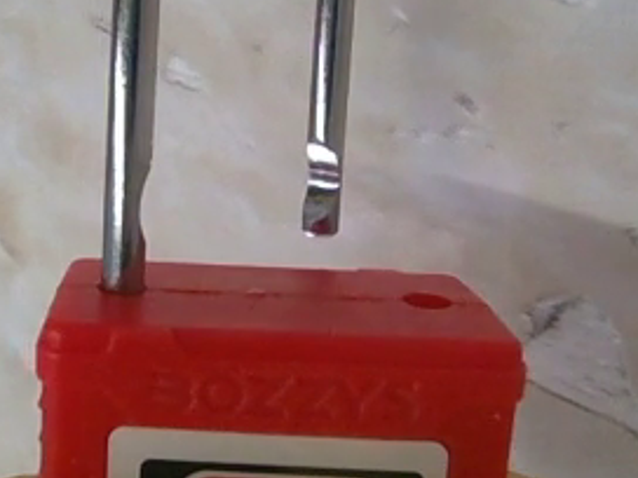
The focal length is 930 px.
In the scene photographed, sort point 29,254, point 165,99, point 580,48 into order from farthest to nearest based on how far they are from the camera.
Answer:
point 29,254, point 165,99, point 580,48

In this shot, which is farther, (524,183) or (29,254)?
(29,254)

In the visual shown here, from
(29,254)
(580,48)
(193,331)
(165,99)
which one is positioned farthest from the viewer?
(29,254)

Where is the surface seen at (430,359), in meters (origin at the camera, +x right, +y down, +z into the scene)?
(0.008, 0.009, 0.074)

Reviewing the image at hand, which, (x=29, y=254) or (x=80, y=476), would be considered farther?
(x=29, y=254)

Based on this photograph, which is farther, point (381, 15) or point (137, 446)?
point (381, 15)

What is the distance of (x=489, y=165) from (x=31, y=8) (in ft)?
0.26

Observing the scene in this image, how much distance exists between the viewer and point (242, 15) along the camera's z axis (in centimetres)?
11.9

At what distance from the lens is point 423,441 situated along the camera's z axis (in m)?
0.07

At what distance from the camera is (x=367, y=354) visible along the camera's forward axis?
0.242 feet

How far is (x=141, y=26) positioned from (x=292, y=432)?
3.5cm

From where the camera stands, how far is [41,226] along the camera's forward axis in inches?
6.23

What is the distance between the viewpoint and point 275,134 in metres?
0.12

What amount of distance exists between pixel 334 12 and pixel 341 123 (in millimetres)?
12

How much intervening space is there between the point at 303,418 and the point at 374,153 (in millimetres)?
48

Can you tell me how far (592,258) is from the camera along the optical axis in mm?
103

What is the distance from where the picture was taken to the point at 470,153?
0.351 feet

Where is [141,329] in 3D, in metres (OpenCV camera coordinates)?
(-0.014, 0.007, 0.072)

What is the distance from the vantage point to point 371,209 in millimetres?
117

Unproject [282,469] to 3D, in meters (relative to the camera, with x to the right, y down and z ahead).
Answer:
(-0.003, 0.018, 0.075)

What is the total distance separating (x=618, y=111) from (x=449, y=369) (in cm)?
3.7

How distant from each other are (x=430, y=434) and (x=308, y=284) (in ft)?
0.06

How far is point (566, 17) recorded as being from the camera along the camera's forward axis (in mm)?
96
